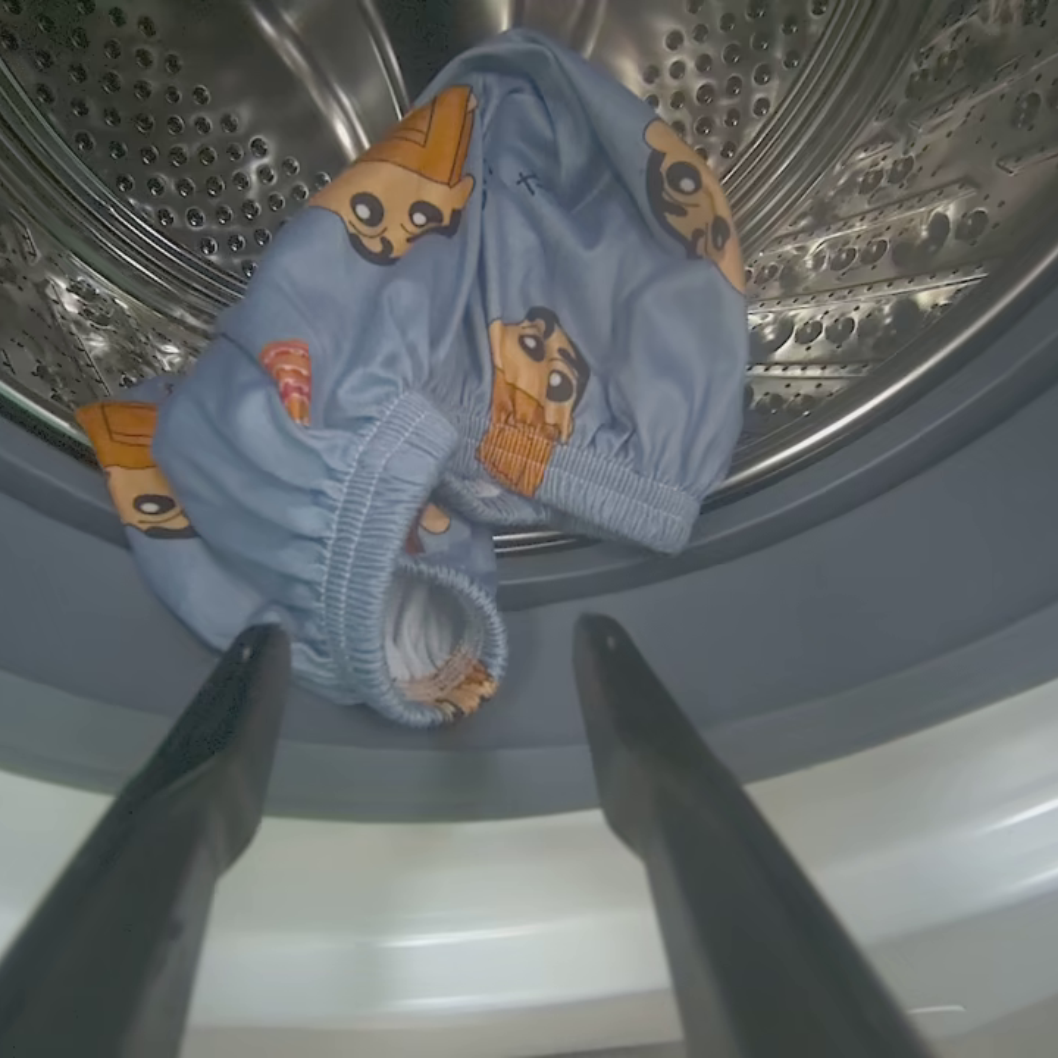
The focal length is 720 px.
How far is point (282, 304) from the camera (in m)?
0.159
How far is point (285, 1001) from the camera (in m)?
0.186
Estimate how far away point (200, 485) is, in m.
0.161
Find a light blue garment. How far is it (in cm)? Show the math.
Location: (576, 299)
Opposite edges: (253, 608), (707, 168)
Span in pixels = sqrt((707 - 253)^2 + (608 - 168)^2) = 632 px
Actual span ≈ 16.0 cm
Depth = focal length * actual span / span in pixels = 720 * 16.0 / 632 = 18.2 cm
